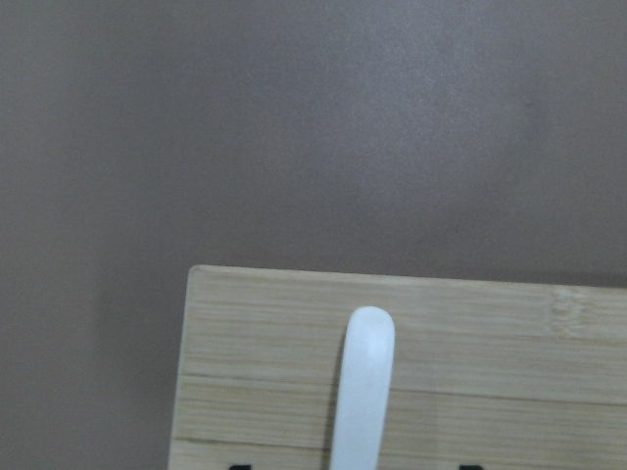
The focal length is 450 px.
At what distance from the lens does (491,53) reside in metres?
0.201

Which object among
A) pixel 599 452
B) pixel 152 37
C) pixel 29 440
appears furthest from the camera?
pixel 152 37

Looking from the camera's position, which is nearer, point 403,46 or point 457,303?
point 457,303

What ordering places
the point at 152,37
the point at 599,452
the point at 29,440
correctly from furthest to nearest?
the point at 152,37
the point at 29,440
the point at 599,452

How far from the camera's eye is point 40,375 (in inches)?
7.29

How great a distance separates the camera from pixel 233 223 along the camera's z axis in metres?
0.192

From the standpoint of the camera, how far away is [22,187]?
0.646 ft

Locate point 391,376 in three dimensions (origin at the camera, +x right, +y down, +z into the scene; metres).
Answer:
(0.026, 0.049, 0.157)

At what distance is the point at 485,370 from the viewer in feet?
0.546

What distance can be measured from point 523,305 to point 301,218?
93 millimetres

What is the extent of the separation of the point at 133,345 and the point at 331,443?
8.9 cm

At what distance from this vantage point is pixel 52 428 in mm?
182

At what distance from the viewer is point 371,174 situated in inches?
7.64

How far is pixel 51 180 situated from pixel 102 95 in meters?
0.044

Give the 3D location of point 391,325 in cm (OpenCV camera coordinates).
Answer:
(2.8, 3.3, 16.3)

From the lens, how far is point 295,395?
16.7 cm

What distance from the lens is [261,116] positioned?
199 mm

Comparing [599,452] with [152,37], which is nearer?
[599,452]

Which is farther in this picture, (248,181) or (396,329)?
(248,181)

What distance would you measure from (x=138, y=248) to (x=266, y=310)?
0.064 m

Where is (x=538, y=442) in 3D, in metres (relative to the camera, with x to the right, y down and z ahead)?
(0.080, 0.075, 0.162)

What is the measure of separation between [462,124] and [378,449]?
135 mm

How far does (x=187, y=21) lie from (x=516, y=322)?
190 millimetres
